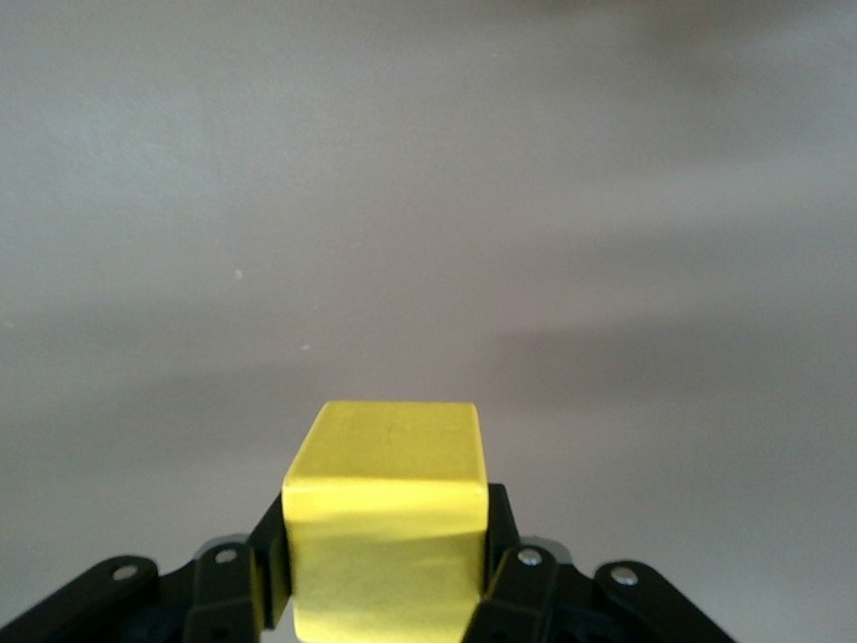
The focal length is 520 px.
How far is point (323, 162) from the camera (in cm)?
33.7
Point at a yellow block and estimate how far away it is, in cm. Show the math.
Pixel: (384, 485)
Edge pixels: (285, 522), (486, 522)
Size in the image = 486 - 285 = 201 px
Physical size: about 5.1 cm
Distance from the camera = focal length * physical size / size in the image = 520 * 5.1 / 201 = 13.2 cm
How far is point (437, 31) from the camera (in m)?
0.32
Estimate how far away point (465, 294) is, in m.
0.36
